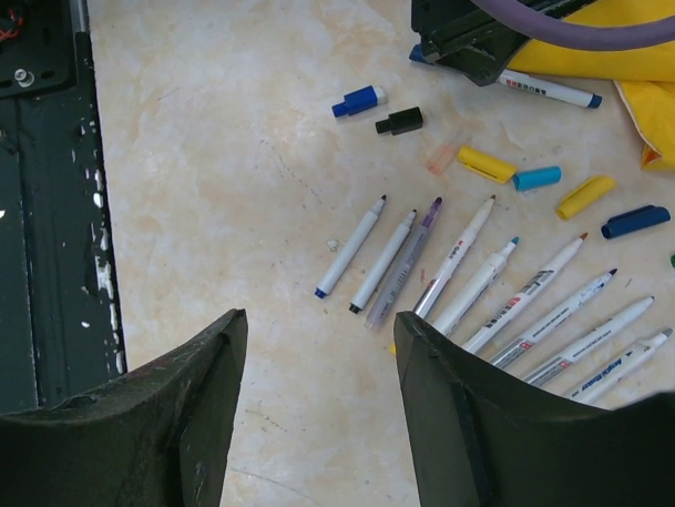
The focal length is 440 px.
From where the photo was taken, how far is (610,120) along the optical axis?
1.041 feet

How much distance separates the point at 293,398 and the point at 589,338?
0.20 m

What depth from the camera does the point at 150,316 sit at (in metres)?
0.32

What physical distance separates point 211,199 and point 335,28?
0.547ft

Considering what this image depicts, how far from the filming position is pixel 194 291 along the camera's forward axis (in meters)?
0.32

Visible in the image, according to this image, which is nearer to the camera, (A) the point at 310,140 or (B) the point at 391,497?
(B) the point at 391,497

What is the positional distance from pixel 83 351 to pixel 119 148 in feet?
0.52

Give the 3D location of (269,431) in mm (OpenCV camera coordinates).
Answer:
(-47, 123, 299)

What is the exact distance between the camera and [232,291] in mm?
316

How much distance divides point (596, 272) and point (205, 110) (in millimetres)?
313

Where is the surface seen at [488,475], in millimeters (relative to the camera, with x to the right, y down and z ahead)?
(23, 34, 66)

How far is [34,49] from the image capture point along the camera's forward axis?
346 millimetres

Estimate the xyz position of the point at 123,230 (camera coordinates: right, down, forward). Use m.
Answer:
(-0.164, -0.018, 0.329)

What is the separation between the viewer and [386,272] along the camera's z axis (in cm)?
31.1

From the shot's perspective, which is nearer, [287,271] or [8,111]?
[287,271]

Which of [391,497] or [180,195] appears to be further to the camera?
[180,195]

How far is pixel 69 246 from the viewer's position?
32.8 centimetres

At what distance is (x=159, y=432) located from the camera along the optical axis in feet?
0.23

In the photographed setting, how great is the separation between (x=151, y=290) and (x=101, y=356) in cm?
6.0

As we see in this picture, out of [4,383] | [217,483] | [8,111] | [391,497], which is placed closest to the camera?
[217,483]

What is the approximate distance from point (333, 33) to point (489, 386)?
0.33 metres

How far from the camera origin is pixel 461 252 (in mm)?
301

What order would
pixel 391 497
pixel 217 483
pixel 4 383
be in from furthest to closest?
pixel 4 383, pixel 391 497, pixel 217 483
